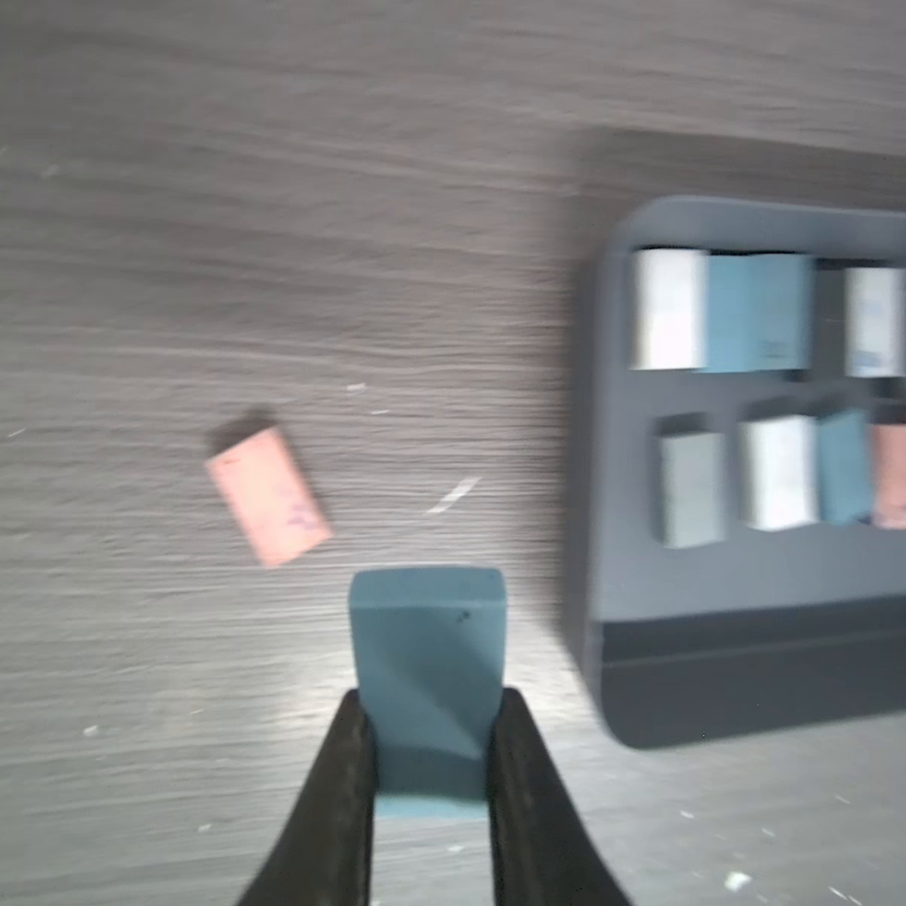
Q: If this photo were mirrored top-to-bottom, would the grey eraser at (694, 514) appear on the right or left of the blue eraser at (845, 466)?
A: Left.
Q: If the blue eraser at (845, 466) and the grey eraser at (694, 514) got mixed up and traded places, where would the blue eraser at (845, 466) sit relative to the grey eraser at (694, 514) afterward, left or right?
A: Left.
